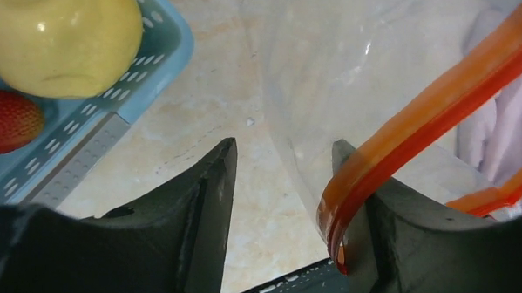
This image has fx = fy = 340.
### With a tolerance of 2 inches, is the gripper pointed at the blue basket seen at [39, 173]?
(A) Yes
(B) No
(B)

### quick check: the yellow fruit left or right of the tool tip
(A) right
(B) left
(B)

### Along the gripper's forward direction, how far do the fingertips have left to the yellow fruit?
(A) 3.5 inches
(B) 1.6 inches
(B)

